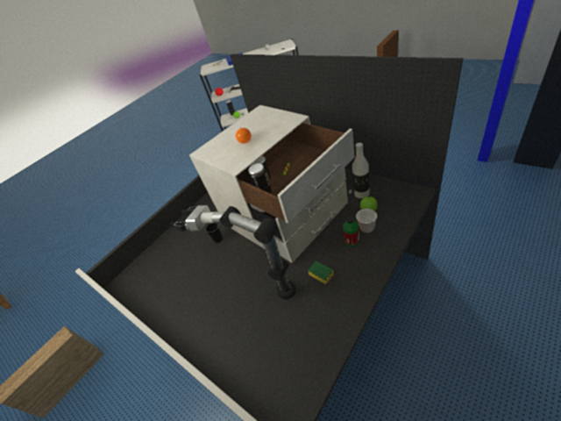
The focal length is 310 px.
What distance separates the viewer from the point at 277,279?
3.932 ft

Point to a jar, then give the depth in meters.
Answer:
[259, 177], 1.223 meters

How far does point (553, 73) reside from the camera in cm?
192.2

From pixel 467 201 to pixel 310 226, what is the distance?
58.32 inches

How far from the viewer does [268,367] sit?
44.21 inches

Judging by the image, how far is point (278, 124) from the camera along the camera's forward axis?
140.4cm

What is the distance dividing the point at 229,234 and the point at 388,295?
3.381 ft

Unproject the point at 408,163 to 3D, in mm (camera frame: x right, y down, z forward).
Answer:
(650, -237, 1589)

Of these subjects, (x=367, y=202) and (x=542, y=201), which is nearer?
(x=367, y=202)

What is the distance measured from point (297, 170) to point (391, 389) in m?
1.172

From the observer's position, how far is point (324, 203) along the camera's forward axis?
1.432m

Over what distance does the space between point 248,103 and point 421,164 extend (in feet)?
3.592

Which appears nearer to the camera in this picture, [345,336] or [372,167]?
[345,336]

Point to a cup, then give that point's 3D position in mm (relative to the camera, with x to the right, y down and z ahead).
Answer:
[214, 232], at (-326, 110, 1547)

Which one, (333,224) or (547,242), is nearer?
(333,224)

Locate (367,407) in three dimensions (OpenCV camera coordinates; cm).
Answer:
(42.2, 95.2, 152.0)

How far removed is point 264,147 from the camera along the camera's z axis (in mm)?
1297

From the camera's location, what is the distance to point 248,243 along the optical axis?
156.3 centimetres

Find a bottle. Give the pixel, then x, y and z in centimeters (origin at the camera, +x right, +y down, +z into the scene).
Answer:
(351, 232), at (30.1, 9.6, 134.2)

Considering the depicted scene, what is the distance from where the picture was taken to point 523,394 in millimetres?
1423
